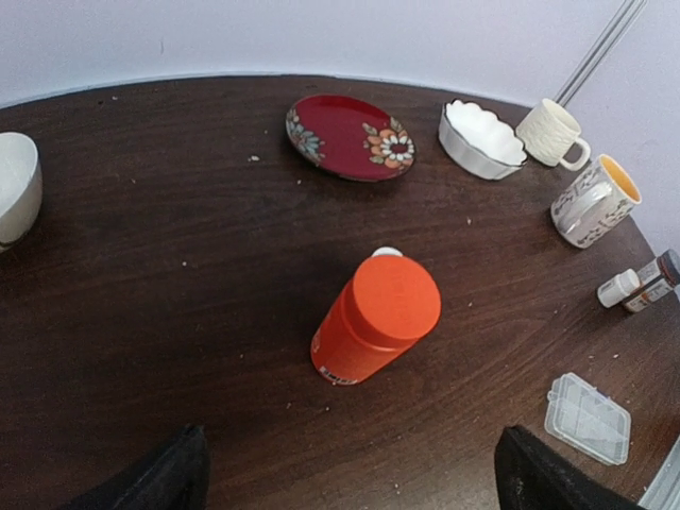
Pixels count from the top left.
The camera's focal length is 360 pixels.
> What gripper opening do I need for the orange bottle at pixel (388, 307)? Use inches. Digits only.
1.8
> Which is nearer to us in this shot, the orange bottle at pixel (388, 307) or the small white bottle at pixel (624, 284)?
orange bottle
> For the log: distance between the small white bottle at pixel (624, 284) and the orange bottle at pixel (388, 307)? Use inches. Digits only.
15.6
